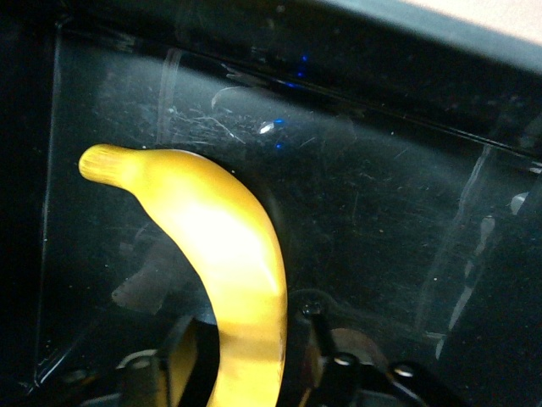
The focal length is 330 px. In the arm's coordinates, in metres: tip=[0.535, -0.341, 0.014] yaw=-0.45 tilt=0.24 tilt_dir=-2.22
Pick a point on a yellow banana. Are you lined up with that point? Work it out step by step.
Yellow banana: at (213, 218)
Going straight down, the gripper lands at: (253, 331)
Error right in the picture ≈ -0.012 m
Error up in the picture ≈ 0.064 m
Picture right, in the arm's axes = (cos(yaw), sin(yaw)) = (cos(-0.45), sin(-0.45)) = (0.900, -0.435)
Picture up, in the arm's axes = (-sin(yaw), cos(yaw)) = (0.435, 0.900)
Move = error right × picture right + error up × picture up = -0.012 × (0.900, -0.435) + 0.064 × (0.435, 0.900) = (0.017, 0.063) m
Target = tip + move = (0.535, -0.341) + (0.017, 0.063) = (0.552, -0.278) m
Distance to move = √(0.017² + 0.063²) = 0.065 m
Lined up (within 0.02 m)? 0.065 ≥ 0.02, so no
